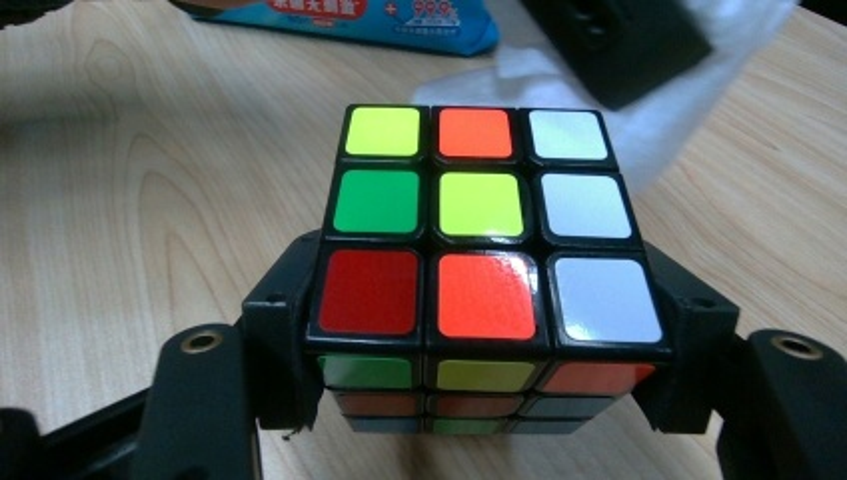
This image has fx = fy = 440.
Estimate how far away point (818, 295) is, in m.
0.17
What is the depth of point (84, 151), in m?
0.19
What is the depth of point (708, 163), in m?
0.22
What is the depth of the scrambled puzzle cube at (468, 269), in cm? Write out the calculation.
True span ≈ 4.9 cm
Edges: (317, 267), (649, 273)
Span in the image = √((649 − 317)² + (273 − 267)²) = 332 px
Depth = focal length × true span / span in the image = 440 × 4.9 / 332 = 6.5 cm
